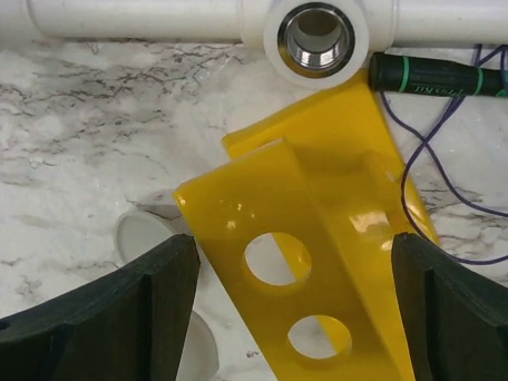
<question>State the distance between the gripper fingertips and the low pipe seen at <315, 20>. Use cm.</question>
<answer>7.9</answer>
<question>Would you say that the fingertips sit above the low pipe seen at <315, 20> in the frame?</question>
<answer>no</answer>
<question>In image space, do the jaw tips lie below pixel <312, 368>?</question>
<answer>no</answer>
